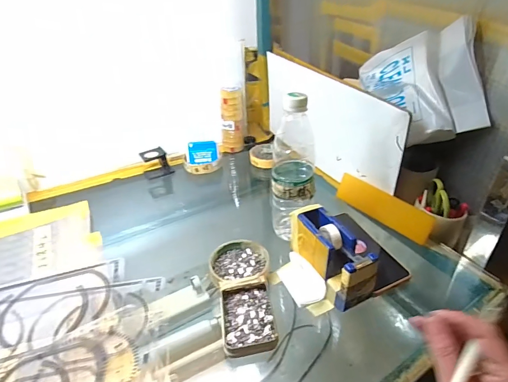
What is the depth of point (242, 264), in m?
0.467
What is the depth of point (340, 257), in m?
0.421
